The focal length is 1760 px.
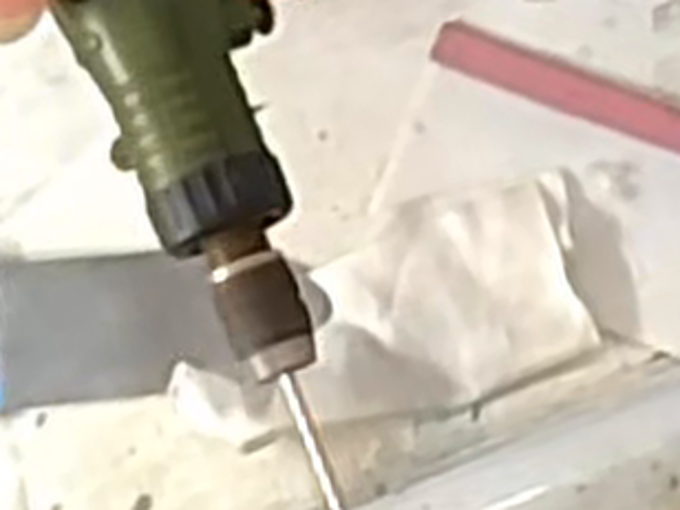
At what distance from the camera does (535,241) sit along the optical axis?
1.192 feet

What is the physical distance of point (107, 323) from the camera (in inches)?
14.62

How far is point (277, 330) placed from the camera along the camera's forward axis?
0.20 meters

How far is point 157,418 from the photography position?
36.9cm

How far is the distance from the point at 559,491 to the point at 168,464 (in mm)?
112

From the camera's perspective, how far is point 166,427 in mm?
368

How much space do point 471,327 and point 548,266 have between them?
2.0cm

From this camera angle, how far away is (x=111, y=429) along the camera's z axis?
1.214 feet

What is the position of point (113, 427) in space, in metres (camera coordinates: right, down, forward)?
(-0.045, 0.035, 0.370)

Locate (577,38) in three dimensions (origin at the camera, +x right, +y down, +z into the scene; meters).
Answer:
(0.051, -0.047, 0.377)

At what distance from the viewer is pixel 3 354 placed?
37.4 cm

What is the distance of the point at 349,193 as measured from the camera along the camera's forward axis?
37.5 centimetres

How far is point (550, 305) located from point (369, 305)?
3.8 centimetres

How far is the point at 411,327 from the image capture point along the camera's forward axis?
366 millimetres

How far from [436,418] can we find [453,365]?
0.44 inches

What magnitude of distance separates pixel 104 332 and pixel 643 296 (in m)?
0.11

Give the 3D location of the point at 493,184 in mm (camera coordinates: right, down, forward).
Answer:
(32, -15, 370)
